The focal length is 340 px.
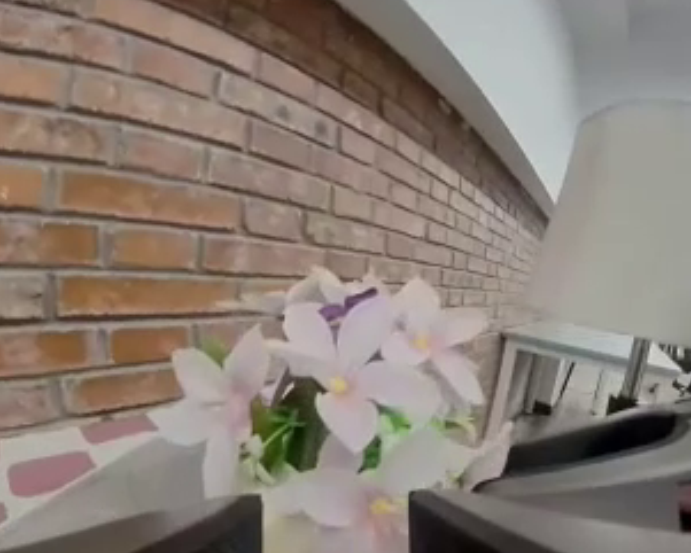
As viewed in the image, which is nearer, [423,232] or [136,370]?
[136,370]

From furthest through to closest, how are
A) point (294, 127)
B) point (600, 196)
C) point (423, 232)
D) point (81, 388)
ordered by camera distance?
point (423, 232), point (294, 127), point (81, 388), point (600, 196)

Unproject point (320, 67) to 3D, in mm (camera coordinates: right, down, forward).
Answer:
(-37, -354, 552)

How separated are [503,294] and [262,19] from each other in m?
1.35

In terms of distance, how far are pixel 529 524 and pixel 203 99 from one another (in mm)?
499

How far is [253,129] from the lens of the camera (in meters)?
0.47

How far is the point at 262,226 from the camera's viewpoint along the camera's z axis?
1.632 ft

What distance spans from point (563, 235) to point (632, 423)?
0.14 m

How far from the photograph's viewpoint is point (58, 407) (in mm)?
292

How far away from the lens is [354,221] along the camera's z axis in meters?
0.66

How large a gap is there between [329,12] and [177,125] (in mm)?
369

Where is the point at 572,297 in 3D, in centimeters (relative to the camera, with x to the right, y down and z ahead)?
(14.9, 1.0, 20.9)

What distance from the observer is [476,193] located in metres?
1.10

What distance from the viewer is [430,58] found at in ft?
2.15

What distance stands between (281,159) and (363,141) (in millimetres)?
210

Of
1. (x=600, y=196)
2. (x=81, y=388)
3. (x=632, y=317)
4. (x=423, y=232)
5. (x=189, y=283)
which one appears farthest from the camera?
(x=423, y=232)

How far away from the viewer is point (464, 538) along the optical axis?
6.0 centimetres

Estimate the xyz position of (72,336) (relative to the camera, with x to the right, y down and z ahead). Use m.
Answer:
(-0.296, 0.057, 0.307)

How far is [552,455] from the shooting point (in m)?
0.15

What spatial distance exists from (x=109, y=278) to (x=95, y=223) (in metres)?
0.06

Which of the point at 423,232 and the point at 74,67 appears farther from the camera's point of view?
the point at 423,232

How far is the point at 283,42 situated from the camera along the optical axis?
0.49m

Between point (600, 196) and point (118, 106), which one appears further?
point (118, 106)
